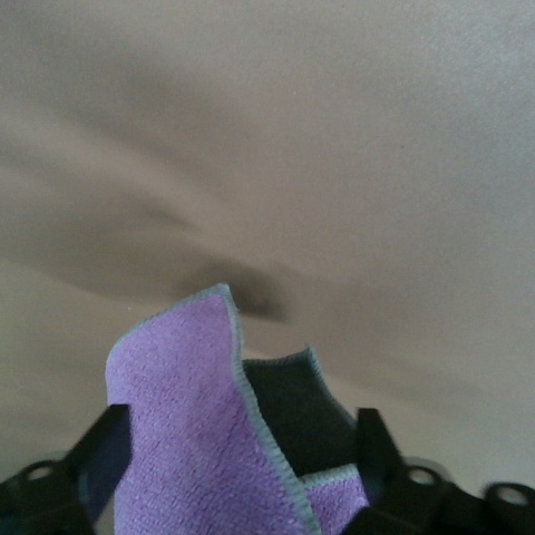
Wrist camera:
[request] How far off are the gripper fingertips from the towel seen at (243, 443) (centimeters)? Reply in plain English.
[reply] About 0.6 cm straight-line.
